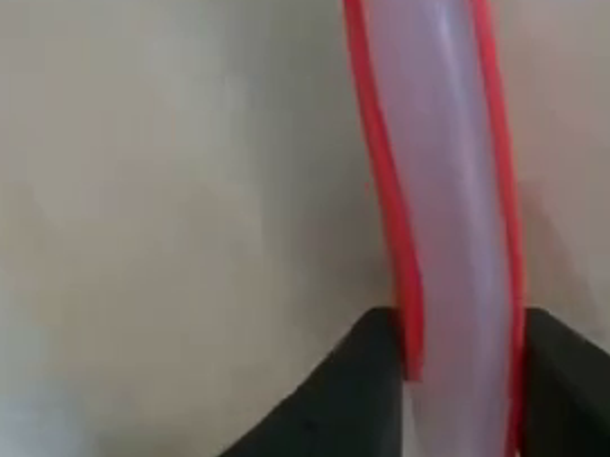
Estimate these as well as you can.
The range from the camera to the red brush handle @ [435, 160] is 10 centimetres.
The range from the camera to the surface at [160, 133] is 13 centimetres.
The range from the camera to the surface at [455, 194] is 10 centimetres.
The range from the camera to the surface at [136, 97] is 13 centimetres.
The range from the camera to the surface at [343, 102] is 11 centimetres.
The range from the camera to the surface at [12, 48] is 13 centimetres.
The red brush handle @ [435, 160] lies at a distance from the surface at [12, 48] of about 8 centimetres.
